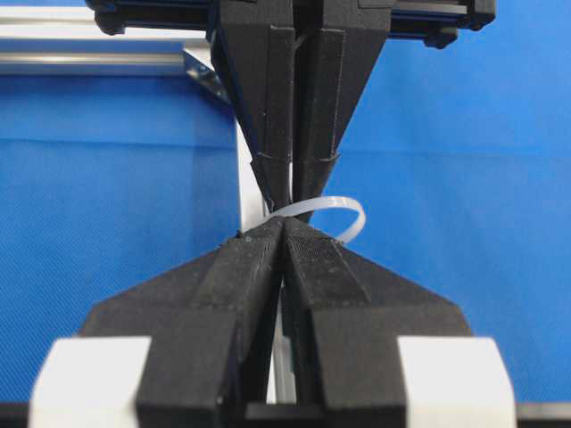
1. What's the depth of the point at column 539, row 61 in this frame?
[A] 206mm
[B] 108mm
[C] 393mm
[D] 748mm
[C]
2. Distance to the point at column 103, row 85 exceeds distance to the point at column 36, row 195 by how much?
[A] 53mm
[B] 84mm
[A]
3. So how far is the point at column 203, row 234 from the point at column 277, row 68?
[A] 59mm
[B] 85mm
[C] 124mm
[C]
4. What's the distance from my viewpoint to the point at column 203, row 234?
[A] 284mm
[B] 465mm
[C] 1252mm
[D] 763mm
[A]
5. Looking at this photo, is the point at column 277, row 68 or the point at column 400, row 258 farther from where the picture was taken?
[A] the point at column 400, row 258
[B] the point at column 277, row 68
[A]
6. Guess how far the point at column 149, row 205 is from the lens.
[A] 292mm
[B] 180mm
[A]
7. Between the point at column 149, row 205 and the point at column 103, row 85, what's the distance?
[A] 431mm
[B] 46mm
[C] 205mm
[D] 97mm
[D]
